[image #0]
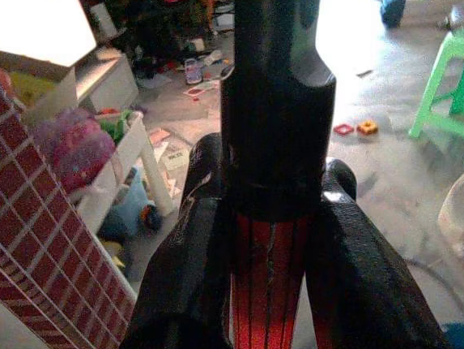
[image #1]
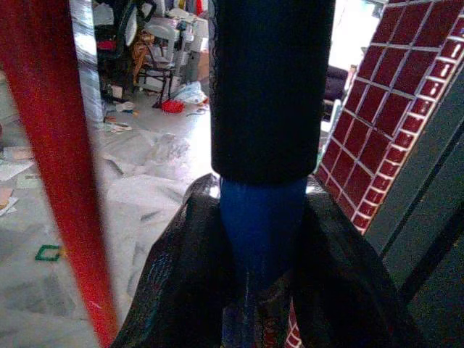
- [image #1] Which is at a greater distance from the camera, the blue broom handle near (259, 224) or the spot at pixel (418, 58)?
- The spot at pixel (418, 58)
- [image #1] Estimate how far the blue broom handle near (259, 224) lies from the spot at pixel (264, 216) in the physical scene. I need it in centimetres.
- 0.2 centimetres
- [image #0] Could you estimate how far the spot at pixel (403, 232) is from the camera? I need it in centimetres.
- 102.2 centimetres
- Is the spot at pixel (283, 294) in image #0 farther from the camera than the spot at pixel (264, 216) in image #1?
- Yes
